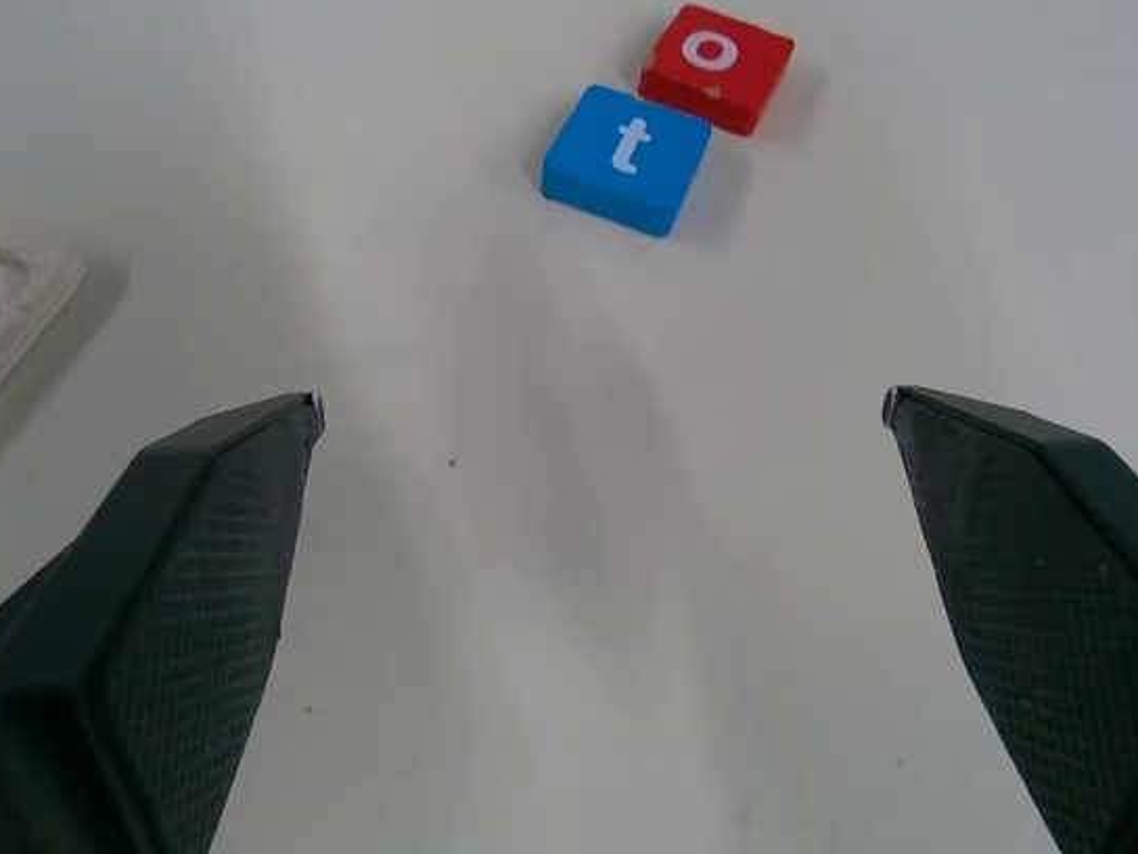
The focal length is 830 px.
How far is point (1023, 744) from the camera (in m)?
0.07
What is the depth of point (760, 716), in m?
0.13
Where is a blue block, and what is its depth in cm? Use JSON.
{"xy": [624, 162], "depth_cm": 18.8}
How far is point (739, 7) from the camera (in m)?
0.23
